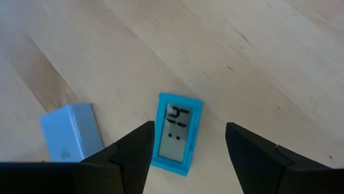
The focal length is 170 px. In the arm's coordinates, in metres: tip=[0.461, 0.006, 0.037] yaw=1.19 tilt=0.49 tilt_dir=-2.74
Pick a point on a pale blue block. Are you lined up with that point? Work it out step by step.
Pale blue block: pixel (70, 135)
Where the gripper would land: (200, 122)
Offset right in the picture: about -0.116 m
Offset up in the picture: about -0.015 m
Picture right, in the arm's axes = (cos(yaw), sin(yaw)) = (cos(1.19), sin(1.19)) = (0.372, 0.928)
Picture up, in the arm's axes = (-sin(yaw), cos(yaw)) = (-0.928, 0.372)
Move = offset right * picture right + offset up * picture up = -0.116 * (0.372, 0.928) + (-0.015) * (-0.928, 0.372) = (-0.029, -0.113) m
New position = tip + move = (0.461, 0.006) + (-0.029, -0.113) = (0.432, -0.107) m
Distance to move = sqrt((-0.029)^2 + (-0.113)^2) = 0.117 m
Lined up (within 0.02 m)? 0.117 >= 0.02, so no
